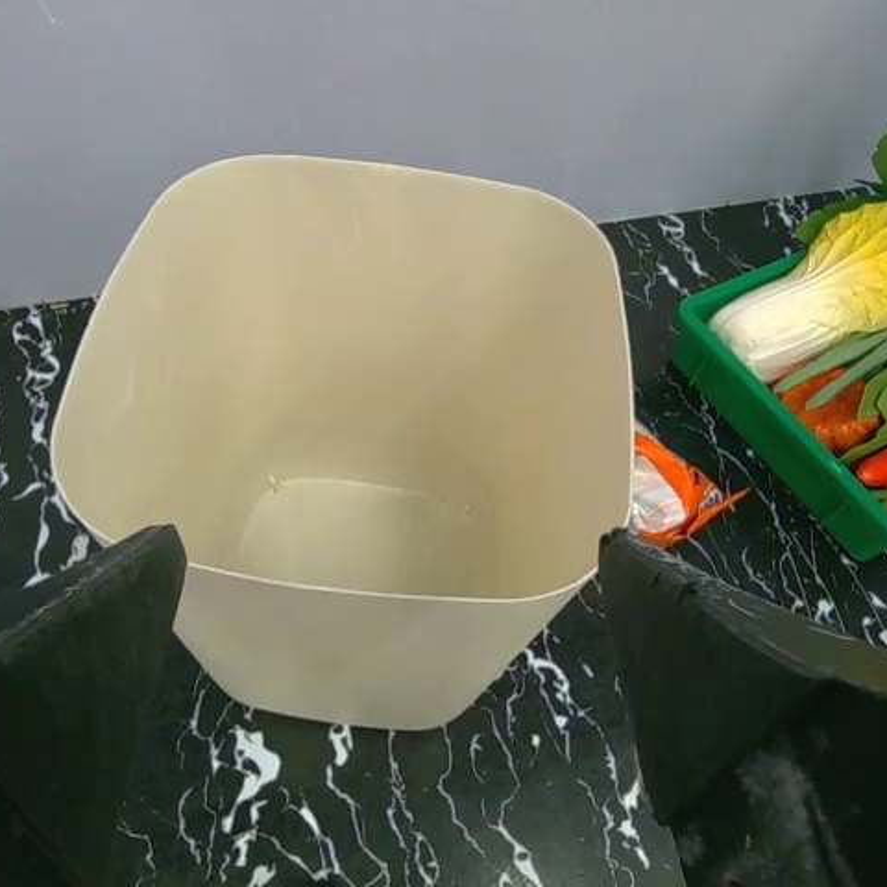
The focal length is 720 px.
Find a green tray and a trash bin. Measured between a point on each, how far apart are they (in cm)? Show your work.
Green tray: pixel (841, 503), depth ~ 51.0 cm
Trash bin: pixel (352, 370), depth ~ 43.0 cm
Gap in the image plane ~ 35.5 cm
Depth gap = 51.0 - 43.0 = 8.0 cm
Straight-line distance = sqrt(gap in the image plane**2 + depth gap**2) = sqrt(35.5**2 + 8.0**2) = 36.4 cm
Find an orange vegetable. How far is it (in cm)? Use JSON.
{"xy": [832, 424], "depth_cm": 52.5}
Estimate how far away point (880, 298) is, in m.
0.562
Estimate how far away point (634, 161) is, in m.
0.670
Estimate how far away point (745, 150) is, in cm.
69.5
